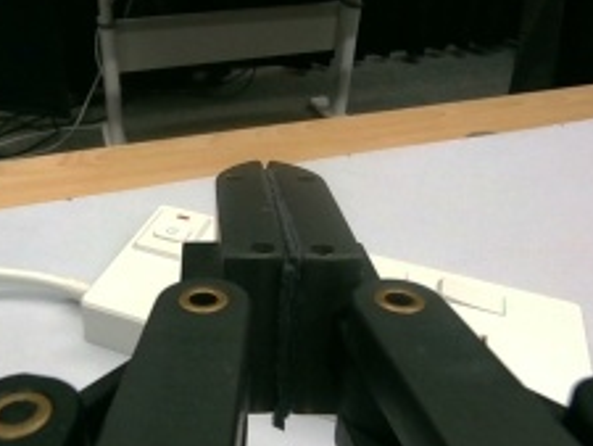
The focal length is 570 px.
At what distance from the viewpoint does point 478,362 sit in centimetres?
6.8

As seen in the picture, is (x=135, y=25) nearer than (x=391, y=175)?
No

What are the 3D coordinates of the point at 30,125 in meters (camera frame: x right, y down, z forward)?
(-0.910, -0.335, 1.866)

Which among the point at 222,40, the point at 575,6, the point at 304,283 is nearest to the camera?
the point at 304,283

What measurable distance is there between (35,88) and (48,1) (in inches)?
11.01

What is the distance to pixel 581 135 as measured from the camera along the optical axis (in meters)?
0.49

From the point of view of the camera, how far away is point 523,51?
1628mm

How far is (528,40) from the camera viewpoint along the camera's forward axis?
5.249 ft

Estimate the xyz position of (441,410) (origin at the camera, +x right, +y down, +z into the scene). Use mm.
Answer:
(14, 19, 60)

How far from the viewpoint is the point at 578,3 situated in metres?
1.41

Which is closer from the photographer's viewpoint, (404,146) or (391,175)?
(391,175)

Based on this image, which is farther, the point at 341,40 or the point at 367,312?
the point at 341,40

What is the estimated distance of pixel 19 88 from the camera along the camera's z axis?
1.73 metres

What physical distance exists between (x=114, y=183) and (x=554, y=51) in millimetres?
1387

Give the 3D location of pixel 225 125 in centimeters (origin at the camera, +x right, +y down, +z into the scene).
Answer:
(-25.4, -34.0, 199.6)

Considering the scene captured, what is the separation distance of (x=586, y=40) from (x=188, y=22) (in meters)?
1.04

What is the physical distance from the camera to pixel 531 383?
0.24 metres

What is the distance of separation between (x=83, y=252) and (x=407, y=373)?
284 millimetres

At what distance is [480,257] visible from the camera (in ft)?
1.14

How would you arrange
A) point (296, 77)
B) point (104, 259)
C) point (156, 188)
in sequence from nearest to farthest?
point (104, 259), point (156, 188), point (296, 77)

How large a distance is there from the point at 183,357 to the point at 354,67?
8.539 ft

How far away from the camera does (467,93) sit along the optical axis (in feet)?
7.85

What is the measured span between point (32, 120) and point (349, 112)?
112.7 centimetres
